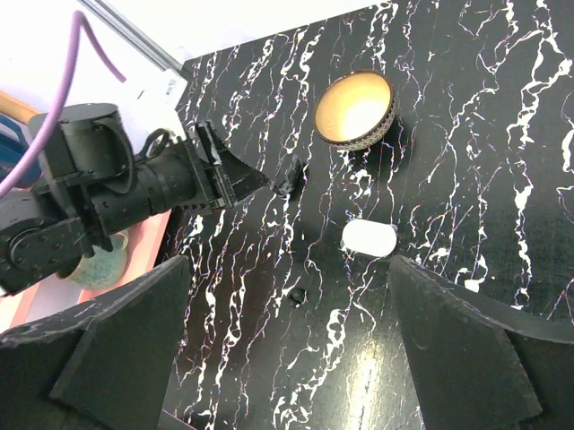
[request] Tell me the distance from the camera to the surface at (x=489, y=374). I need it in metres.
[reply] 0.073
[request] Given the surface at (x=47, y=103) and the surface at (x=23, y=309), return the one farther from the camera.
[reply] surface at (x=47, y=103)
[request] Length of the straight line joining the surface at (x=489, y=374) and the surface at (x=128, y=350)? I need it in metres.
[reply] 0.089
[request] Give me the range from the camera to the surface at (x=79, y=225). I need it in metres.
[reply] 0.294
